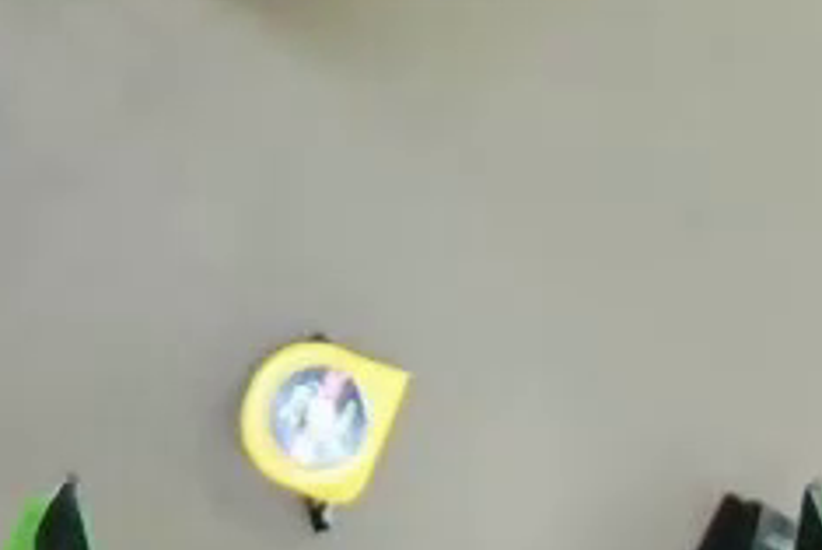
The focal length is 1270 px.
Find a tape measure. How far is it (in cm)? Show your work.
Pixel: (316, 397)
Opposite edges: (287, 488), (343, 348)
Size in pixels = √((343 - 287)² + (488 - 348)²) = 151 px
Actual size ≈ 5.9 cm
Depth = focal length · actual size / size in pixels = 1270 · 5.9 / 151 = 49.6 cm
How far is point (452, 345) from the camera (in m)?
0.52
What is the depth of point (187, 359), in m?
0.49
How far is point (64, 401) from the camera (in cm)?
48.0
